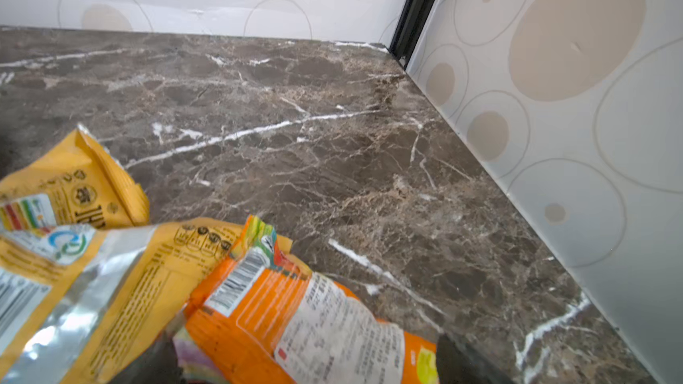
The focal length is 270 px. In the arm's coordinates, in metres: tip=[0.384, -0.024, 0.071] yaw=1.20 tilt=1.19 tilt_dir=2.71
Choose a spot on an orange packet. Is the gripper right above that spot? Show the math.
Orange packet: pixel (299, 332)
Going straight down, the gripper lands at: (303, 361)
Error right in the image ≈ -0.002 m
Error up in the image ≈ 0.010 m
Image right, in the arm's axes = (cos(yaw), sin(yaw)) = (cos(1.20), sin(1.20)) = (0.362, 0.932)
Image up, in the arm's axes = (-sin(yaw), cos(yaw)) = (-0.932, 0.362)
Move = error right × image right + error up × image up = -0.002 × (0.362, 0.932) + 0.010 × (-0.932, 0.362) = (-0.010, 0.002) m
Goal = tip + move = (0.384, -0.024) + (-0.010, 0.002) = (0.374, -0.022) m
Length of the move = √((-0.010)² + 0.002²) = 0.010 m
Lined up (within 0.02 m)? 0.010 < 0.02, so yes
